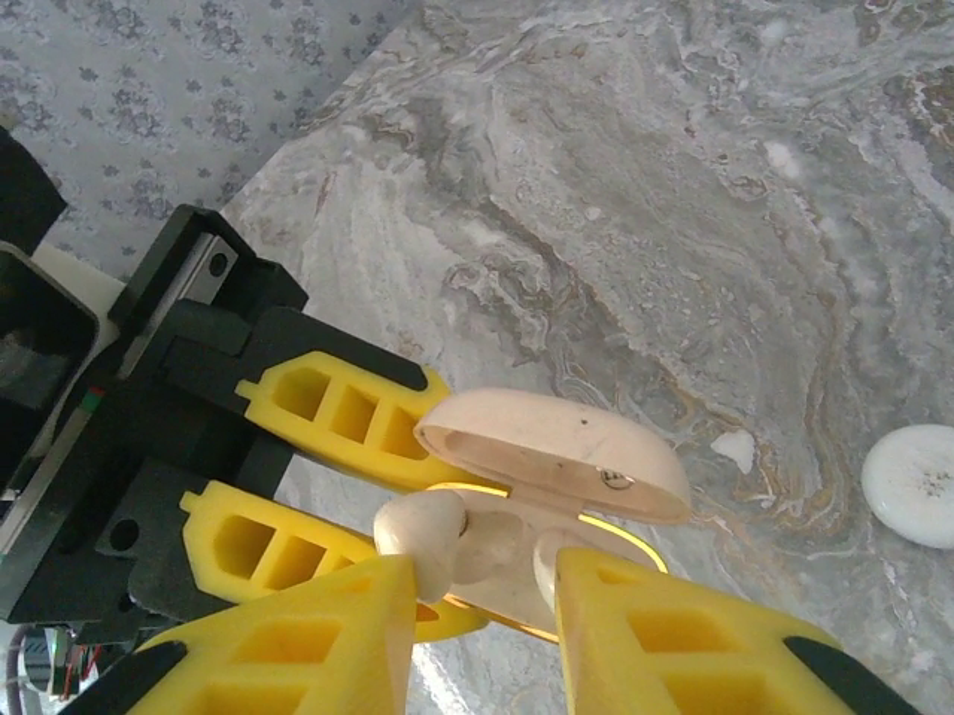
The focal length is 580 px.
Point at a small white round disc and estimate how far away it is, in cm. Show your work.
Position in the image: (911, 484)
Endpoints: (907, 426), (907, 538)
Span in the image = 538 - 426 = 112 px
Actual span ≈ 4.5 cm
Distance = focal length * actual span / span in the image = 580 * 4.5 / 112 = 23.3 cm
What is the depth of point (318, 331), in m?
0.146
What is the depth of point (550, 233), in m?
0.393
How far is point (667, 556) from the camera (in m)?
0.277
